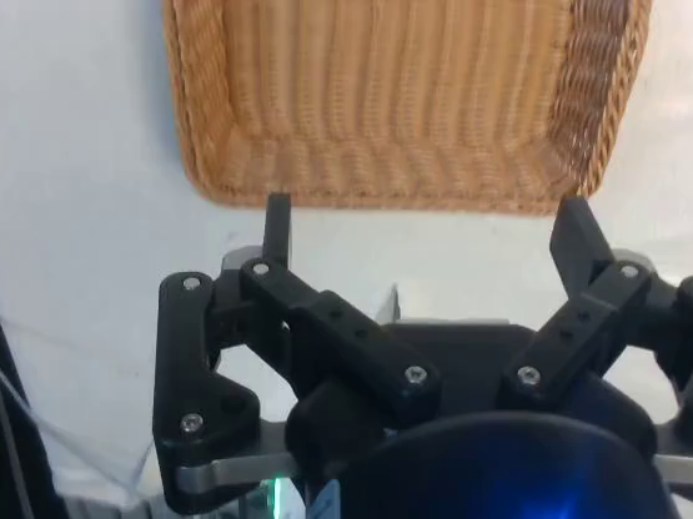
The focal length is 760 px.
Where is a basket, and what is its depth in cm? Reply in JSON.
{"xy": [432, 105], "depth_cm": 55.9}
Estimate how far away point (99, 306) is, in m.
0.720
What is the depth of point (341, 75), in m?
0.543
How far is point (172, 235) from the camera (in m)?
0.660
